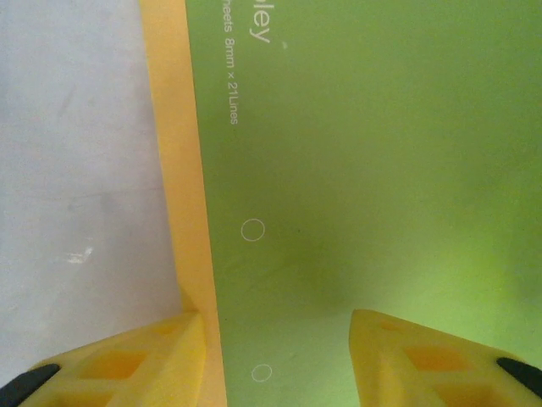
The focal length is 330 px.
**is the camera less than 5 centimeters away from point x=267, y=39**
No

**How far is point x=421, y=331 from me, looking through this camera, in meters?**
About 0.076 meters

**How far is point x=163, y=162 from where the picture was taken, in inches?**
About 3.0 inches

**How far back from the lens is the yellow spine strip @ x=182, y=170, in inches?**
About 3.0 inches

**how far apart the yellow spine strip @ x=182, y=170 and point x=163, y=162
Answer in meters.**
About 0.005 meters

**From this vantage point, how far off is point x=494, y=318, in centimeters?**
About 11.0 centimeters

